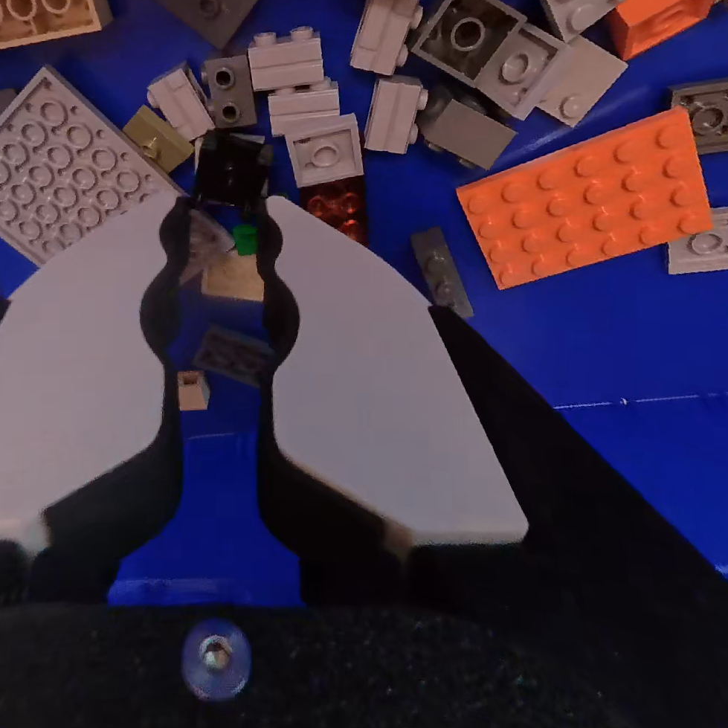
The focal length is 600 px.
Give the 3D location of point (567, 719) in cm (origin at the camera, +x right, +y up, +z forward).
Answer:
(1.4, -2.6, 5.7)

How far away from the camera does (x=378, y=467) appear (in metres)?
0.07

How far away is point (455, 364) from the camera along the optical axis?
91 millimetres

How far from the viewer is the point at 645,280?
0.578ft

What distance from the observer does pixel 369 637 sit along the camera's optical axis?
0.06 metres

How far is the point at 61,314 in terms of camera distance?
83 mm

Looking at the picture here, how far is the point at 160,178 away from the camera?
136 millimetres

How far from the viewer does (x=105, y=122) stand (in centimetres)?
12.4

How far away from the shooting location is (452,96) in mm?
124

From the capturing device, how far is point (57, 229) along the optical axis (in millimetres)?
143

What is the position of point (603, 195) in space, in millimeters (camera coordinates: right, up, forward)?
(53, 41, 150)

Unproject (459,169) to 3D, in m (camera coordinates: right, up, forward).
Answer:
(0.022, 0.049, 0.150)
